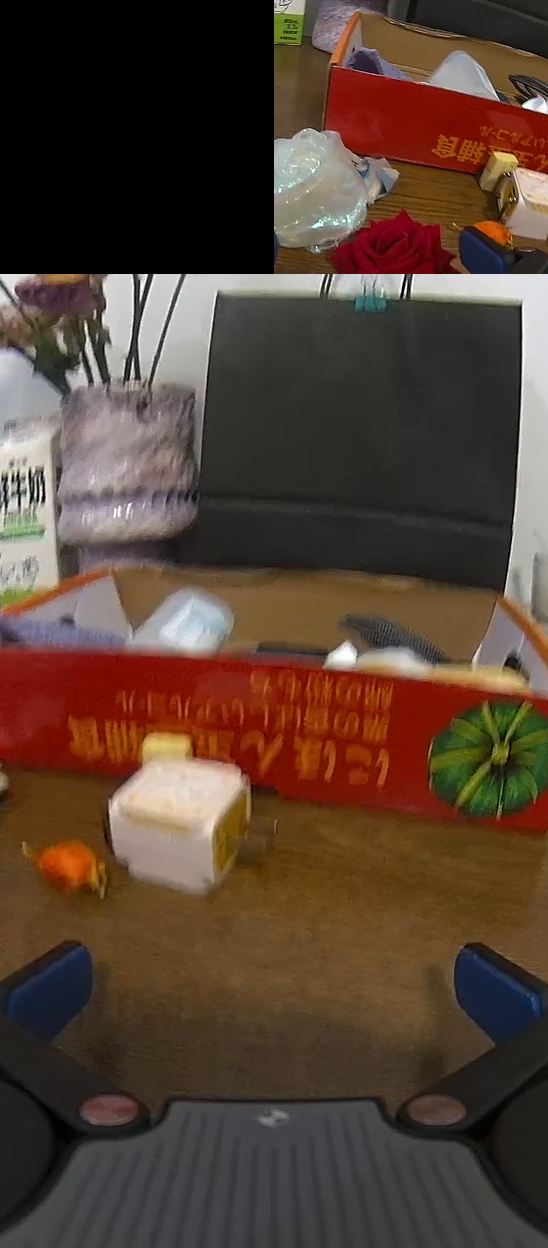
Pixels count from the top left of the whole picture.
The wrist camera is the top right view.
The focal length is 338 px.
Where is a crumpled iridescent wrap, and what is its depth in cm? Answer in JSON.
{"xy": [305, 190], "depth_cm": 15.7}
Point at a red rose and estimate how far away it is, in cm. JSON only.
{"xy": [395, 264], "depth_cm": 15.1}
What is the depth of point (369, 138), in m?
0.260
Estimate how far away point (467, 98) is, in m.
0.233
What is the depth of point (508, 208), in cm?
22.1
